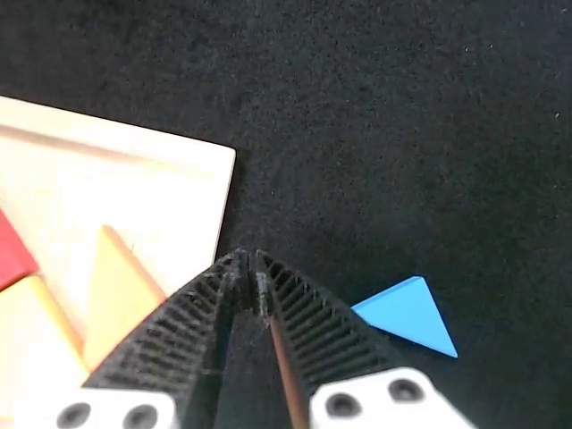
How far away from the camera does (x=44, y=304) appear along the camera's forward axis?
0.145m

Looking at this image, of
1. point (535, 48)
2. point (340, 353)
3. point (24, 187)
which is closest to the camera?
point (340, 353)

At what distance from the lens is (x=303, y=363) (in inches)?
3.48

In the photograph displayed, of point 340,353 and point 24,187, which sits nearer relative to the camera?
point 340,353

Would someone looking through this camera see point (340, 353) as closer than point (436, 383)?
Yes

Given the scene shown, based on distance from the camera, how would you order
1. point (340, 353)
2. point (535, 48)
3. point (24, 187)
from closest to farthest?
point (340, 353) → point (24, 187) → point (535, 48)

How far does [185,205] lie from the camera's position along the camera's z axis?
0.518ft

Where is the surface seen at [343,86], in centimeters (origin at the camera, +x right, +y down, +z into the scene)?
(2.6, -5.1, 16.9)

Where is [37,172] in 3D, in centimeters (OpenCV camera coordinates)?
(-9.2, -1.4, 15.5)

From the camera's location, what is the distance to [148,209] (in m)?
0.157

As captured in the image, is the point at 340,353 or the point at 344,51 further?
the point at 344,51

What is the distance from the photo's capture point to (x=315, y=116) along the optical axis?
0.546 ft

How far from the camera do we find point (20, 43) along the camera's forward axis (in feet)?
0.522

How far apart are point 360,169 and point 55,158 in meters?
0.119

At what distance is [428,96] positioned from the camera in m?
0.171

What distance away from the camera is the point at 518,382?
0.165 meters

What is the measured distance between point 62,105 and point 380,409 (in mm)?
153

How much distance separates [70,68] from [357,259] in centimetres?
13.6

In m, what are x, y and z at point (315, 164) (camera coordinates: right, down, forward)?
(0.014, -0.018, 0.165)

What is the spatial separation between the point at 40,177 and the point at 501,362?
0.195 m

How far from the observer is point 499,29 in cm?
17.7

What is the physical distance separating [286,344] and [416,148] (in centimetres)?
10.8

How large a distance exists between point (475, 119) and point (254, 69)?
0.095 metres
